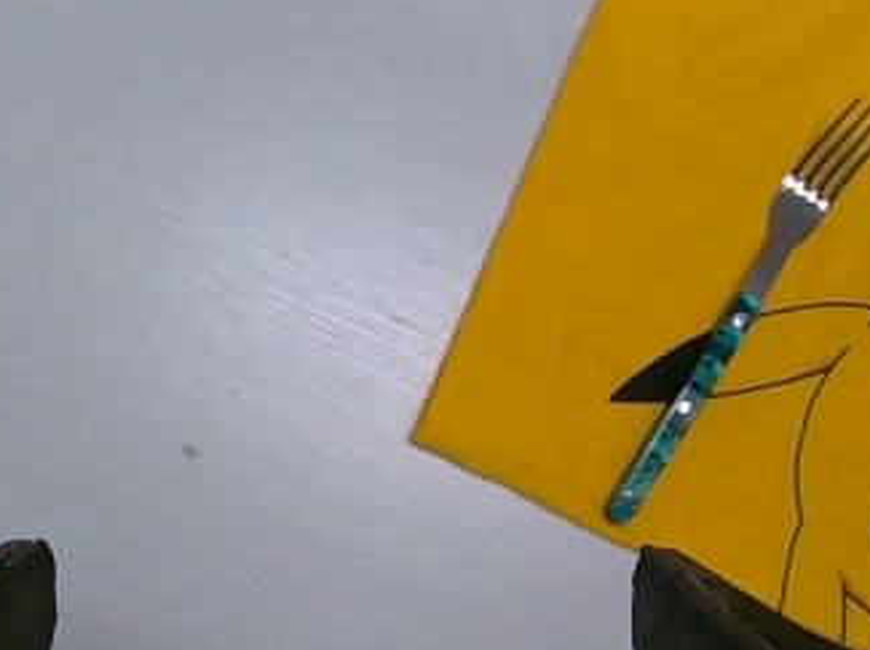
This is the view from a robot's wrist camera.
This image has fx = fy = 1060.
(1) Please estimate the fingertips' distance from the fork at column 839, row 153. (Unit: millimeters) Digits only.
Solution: 419
